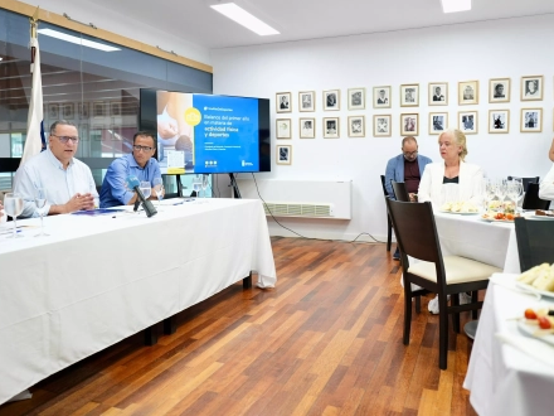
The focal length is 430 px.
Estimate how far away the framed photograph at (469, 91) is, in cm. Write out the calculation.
Edges: (468, 80), (468, 104)
True span: about 30.5 cm
Span in pixels = 104 - 80 = 24 px
Depth = focal length * true span / span in pixels = 430 * 30.5 / 24 = 546.5 cm
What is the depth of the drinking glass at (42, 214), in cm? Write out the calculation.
Edges: (39, 188), (43, 235)
True span: about 23.5 cm
Span in pixels = sqrt((43 - 39)^2 + (235 - 188)^2) = 47 px
Depth = focal length * true span / span in pixels = 430 * 23.5 / 47 = 215.0 cm
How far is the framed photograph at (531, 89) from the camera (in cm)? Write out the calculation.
Edges: (532, 75), (532, 100)
True span: about 30.5 cm
Span in pixels = 100 - 75 = 25 px
Depth = focal length * true span / span in pixels = 430 * 30.5 / 25 = 524.6 cm
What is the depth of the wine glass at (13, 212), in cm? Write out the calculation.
Edges: (13, 193), (13, 236)
True span: about 20.2 cm
Span in pixels = 236 - 193 = 43 px
Depth = focal length * true span / span in pixels = 430 * 20.2 / 43 = 202.0 cm
